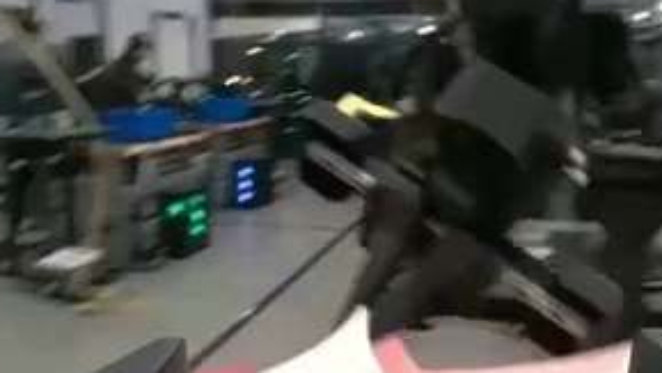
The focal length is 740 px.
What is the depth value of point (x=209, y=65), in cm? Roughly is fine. 567
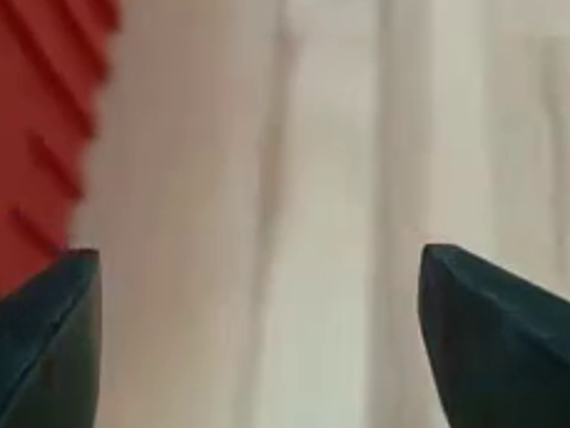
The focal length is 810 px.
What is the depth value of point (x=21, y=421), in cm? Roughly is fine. 7
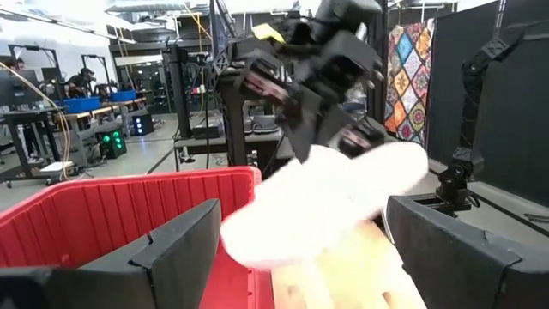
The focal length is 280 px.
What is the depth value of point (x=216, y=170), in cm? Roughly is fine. 60
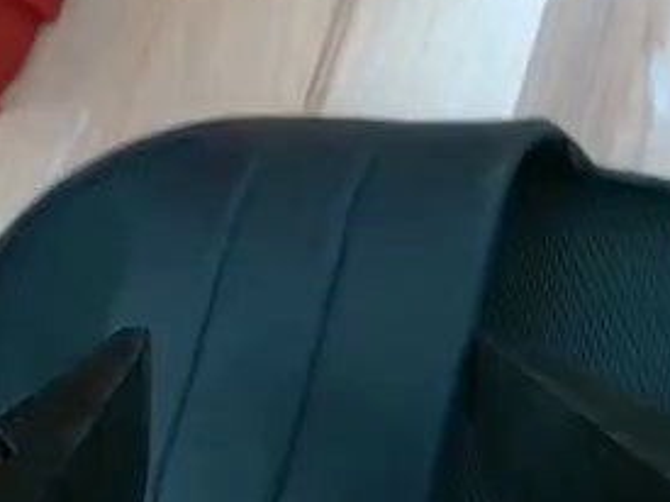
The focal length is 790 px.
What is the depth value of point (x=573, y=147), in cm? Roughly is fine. 15
